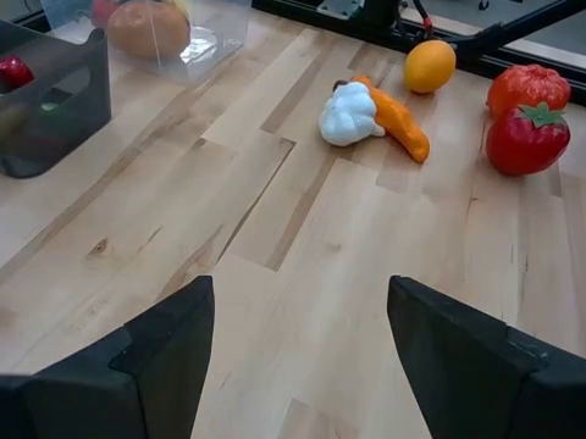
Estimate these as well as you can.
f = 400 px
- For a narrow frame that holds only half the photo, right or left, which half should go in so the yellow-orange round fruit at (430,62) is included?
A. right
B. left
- A
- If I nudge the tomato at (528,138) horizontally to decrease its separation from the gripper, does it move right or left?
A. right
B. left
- B
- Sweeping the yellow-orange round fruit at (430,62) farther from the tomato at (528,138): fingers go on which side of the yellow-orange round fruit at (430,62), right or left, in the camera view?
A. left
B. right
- B
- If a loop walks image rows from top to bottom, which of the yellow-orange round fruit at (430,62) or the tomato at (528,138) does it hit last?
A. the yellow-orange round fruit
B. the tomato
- B
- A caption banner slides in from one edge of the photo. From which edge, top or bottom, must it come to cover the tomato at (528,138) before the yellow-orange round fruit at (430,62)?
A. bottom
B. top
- A
